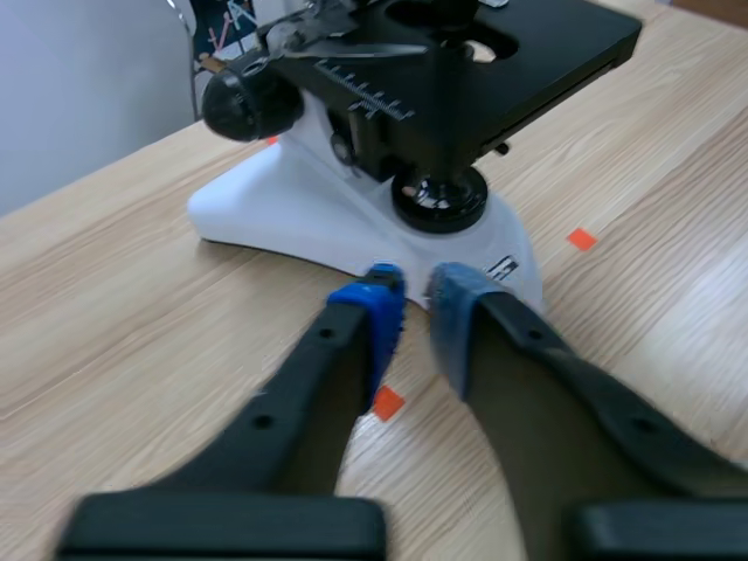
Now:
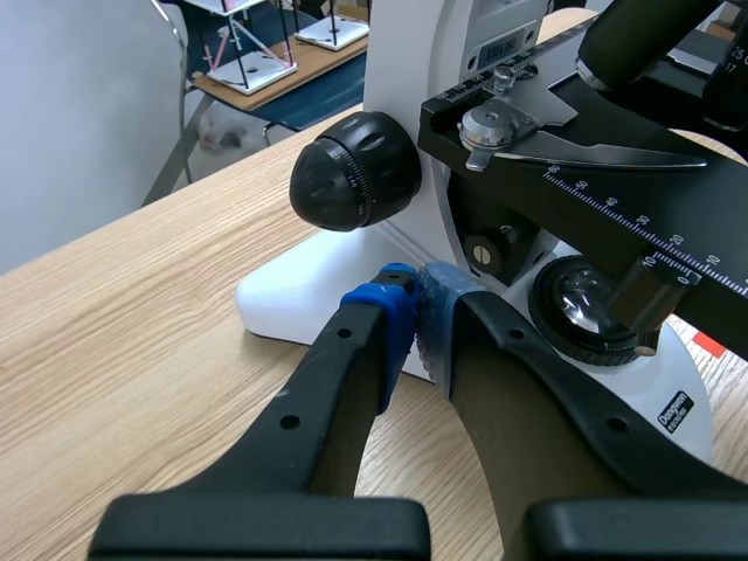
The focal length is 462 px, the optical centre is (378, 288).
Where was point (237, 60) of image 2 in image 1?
[238, 40]
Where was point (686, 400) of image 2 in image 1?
[512, 263]
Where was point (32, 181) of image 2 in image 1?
[63, 161]
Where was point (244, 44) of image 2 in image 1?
[243, 25]
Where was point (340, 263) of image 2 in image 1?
[262, 176]
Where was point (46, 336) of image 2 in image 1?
[51, 248]
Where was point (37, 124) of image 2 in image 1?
[65, 108]
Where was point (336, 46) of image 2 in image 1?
hidden
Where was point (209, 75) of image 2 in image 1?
[214, 55]
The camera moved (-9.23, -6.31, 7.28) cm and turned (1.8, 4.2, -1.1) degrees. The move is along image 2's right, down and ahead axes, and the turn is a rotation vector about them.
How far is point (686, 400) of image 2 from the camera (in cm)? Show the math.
In image 1: (512, 263)
Lens distortion: small
Without the rotation = (512, 263) rotated by (-1.8, -4.2, 1.1) degrees = (476, 280)
Parallax in x = 476 - 686 = -210 px
Pixels from centre = 476 - 378 = 98 px
Depth = (focal length * move right - pixels from centre * move ahead) / parallax = (462 * (-9.23) - 98 * 7.28) / (-210) = (-4264.26 - 713.44) / (-210) = -4977.7 / (-210) = 23.7 cm
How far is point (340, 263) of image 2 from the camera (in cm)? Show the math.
In image 1: (262, 176)
Lens distortion: small
Without the rotation = (262, 176) rotated by (-1.8, -4.2, 1.1) degrees = (228, 186)
Parallax in x = 228 - 340 = -112 px
Pixels from centre = 228 - 378 = -150 px
Depth = (focal length * move right - pixels from centre * move ahead) / parallax = (462 * (-9.23) - (-150) * 7.28) / (-112) = (-4264.26 - (-1092)) / (-112) = -3172.26 / (-112) = 28.3 cm
